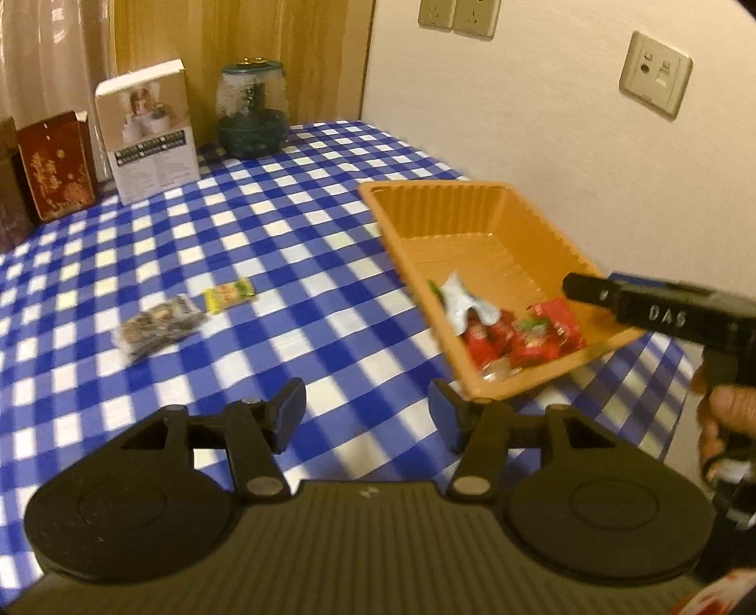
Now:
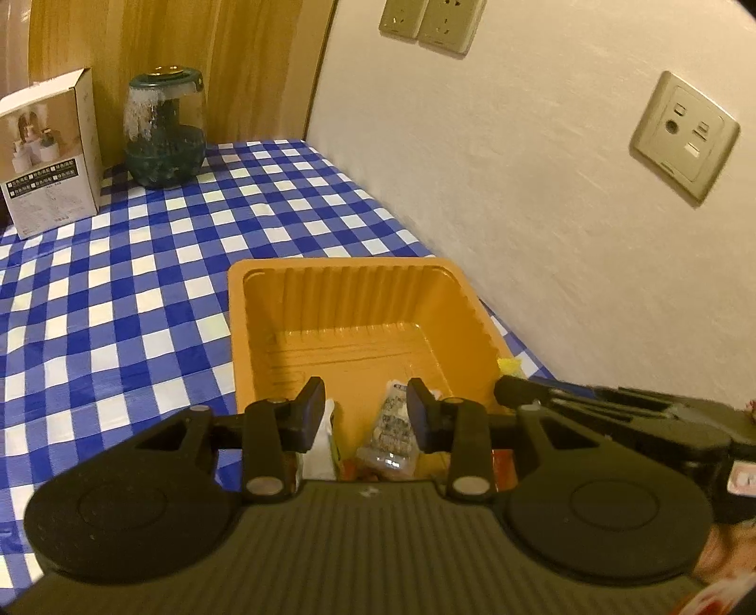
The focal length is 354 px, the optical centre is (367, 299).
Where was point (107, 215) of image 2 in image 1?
[212, 179]
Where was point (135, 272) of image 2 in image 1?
[257, 212]
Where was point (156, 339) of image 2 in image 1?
[293, 252]
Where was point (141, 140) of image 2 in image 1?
[239, 116]
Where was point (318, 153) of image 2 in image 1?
[377, 129]
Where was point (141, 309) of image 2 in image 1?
[272, 234]
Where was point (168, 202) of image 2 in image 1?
[265, 167]
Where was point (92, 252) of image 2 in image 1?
[209, 203]
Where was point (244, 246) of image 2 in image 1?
[345, 190]
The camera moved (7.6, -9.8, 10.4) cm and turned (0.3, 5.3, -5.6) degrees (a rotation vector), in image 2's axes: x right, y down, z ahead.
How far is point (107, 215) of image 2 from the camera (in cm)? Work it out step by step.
Match in image 1: (212, 179)
Lens distortion: too large to triangulate
Estimated depth: about 36.2 cm
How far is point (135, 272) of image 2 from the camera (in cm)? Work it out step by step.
Match in image 1: (257, 212)
Lens distortion: too large to triangulate
Estimated depth: about 31.6 cm
